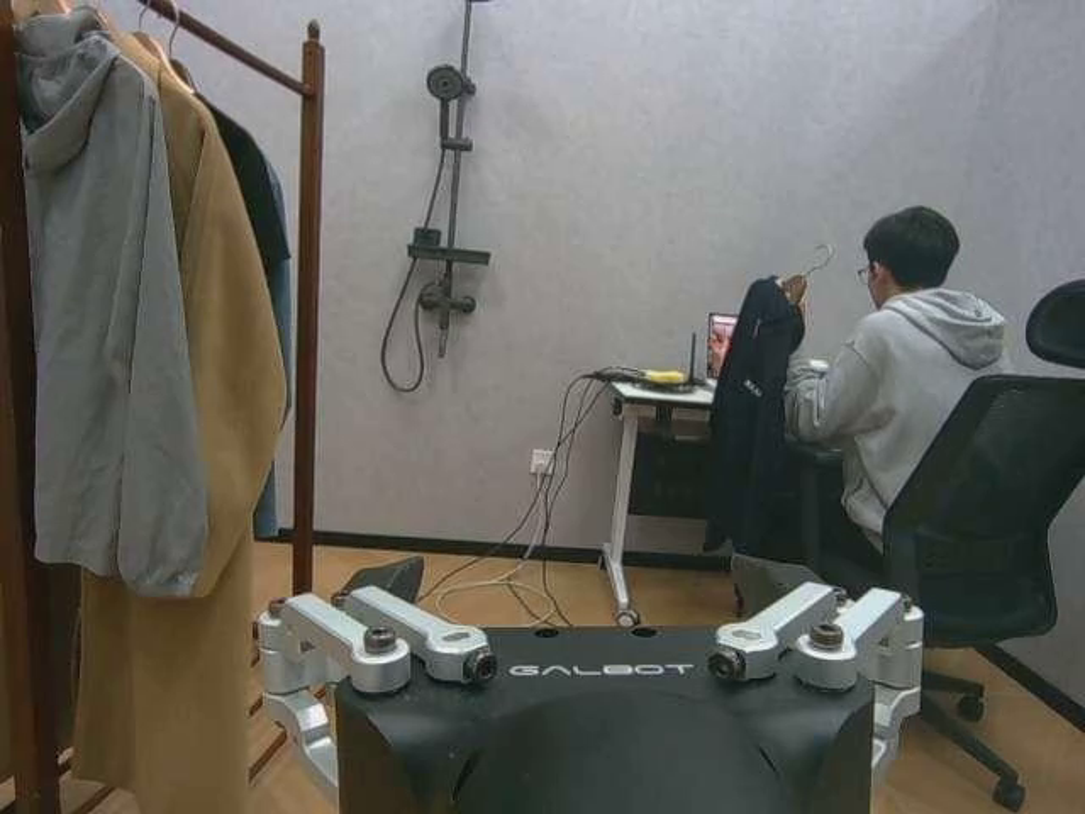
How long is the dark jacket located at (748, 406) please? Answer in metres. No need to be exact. About 0.66 metres.
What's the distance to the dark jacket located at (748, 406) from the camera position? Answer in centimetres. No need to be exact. About 164 centimetres.
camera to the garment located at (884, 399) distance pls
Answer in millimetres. About 1490 millimetres.
